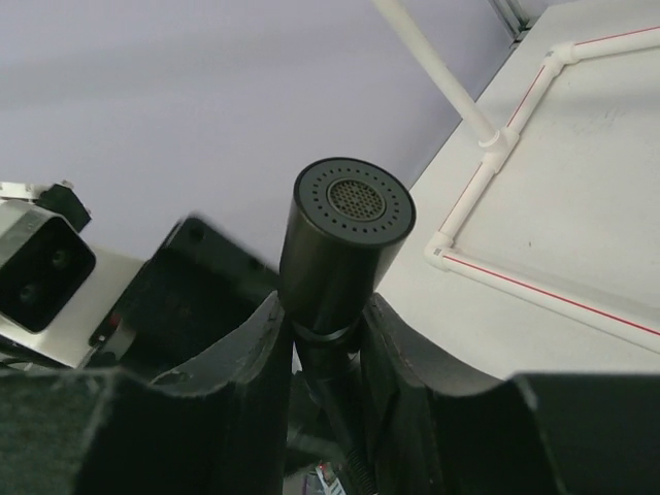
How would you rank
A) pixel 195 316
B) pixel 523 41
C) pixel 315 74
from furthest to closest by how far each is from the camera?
1. pixel 523 41
2. pixel 315 74
3. pixel 195 316

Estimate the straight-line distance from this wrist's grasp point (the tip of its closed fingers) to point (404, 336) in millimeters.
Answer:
56

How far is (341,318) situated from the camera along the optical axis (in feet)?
0.364

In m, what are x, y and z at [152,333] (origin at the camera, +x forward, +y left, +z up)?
(0.175, 0.079, -0.036)

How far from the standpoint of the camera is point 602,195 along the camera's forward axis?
0.475m

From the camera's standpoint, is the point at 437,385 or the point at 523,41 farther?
the point at 523,41

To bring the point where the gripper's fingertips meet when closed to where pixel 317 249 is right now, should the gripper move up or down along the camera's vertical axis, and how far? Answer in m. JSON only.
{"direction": "up", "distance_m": 0.018}

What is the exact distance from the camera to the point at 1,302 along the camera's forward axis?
0.156m

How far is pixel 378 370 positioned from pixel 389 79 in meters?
0.732

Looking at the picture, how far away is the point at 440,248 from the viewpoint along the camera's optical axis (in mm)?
586

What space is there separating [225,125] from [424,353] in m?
0.642

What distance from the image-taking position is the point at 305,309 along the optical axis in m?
0.110

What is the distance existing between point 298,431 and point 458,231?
19.67 inches

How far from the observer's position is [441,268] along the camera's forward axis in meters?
0.588

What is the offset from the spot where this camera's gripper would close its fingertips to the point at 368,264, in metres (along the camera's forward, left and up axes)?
(-0.056, -0.010, 0.015)

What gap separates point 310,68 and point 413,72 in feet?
0.654

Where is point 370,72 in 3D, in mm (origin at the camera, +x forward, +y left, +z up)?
(713, -70, 320)

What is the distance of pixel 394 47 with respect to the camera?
2.343ft

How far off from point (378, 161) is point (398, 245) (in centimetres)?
71.1

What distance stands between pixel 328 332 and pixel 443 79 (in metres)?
0.503

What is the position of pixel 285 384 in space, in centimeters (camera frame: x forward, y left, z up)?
(10.6, 1.2, -3.5)

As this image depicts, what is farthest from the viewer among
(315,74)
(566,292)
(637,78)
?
(315,74)

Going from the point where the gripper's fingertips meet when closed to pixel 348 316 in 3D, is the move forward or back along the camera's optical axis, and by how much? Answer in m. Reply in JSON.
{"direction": "back", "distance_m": 0.038}

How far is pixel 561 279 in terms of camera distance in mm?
460

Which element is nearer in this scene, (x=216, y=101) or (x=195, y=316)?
(x=195, y=316)

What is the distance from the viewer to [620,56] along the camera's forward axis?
56.0 centimetres

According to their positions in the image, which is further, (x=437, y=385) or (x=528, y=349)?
(x=528, y=349)
